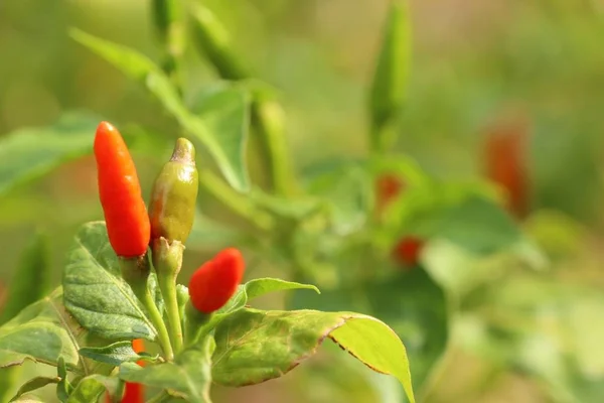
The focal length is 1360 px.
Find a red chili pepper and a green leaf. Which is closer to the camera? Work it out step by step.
Red chili pepper: at (121, 193), depth ≈ 26.6 cm
Green leaf: at (193, 124), depth ≈ 36.5 cm
Depths: 26.6 < 36.5
Closer: red chili pepper
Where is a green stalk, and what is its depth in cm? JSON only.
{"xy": [168, 283], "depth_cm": 27.5}
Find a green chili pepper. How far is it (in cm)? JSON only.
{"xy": [175, 195], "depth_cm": 27.1}
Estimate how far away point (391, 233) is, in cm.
44.6
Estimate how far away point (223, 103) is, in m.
0.371
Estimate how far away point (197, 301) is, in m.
0.269
